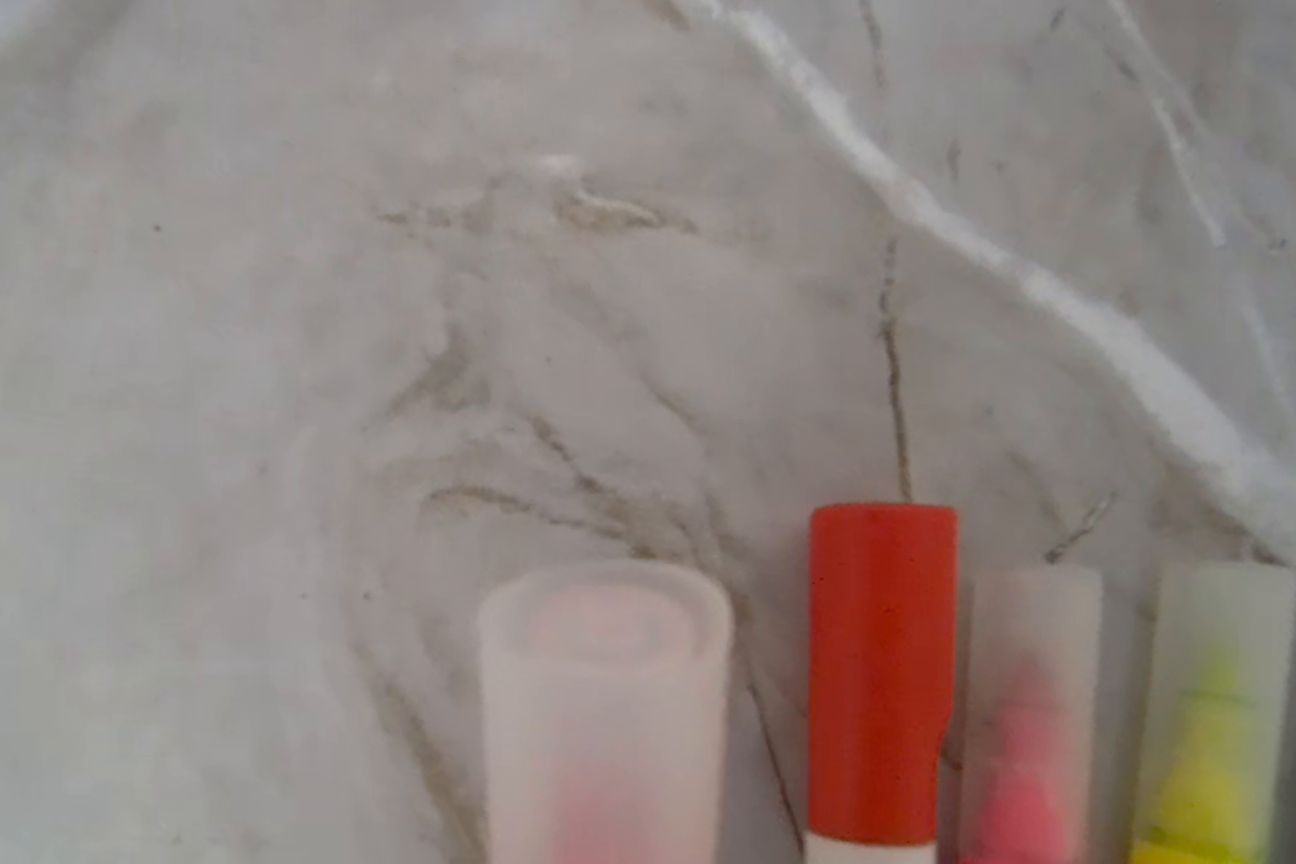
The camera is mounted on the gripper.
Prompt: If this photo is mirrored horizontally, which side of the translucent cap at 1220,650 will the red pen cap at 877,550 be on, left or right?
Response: right

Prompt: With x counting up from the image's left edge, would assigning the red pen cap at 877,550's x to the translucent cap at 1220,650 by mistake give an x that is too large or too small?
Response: too small

